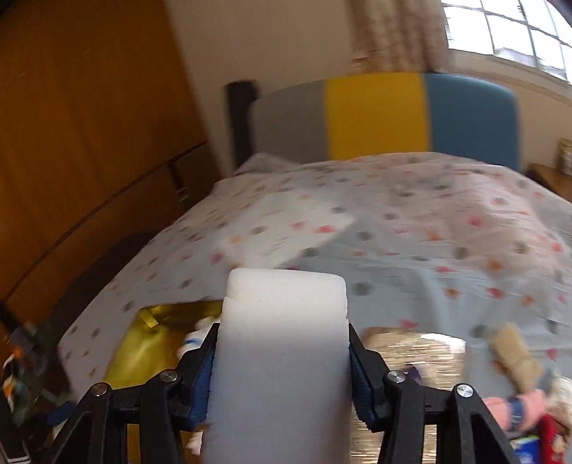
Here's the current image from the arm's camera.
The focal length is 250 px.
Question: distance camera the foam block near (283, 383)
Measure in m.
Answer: Approx. 0.078 metres

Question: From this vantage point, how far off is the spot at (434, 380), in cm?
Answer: Approx. 15.9 centimetres

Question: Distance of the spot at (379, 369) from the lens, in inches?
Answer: Approx. 3.0 inches

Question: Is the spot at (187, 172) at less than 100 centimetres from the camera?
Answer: No

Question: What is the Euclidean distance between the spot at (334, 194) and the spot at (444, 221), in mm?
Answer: Approx. 297 millimetres

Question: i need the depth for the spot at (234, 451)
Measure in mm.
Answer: Approx. 58 millimetres

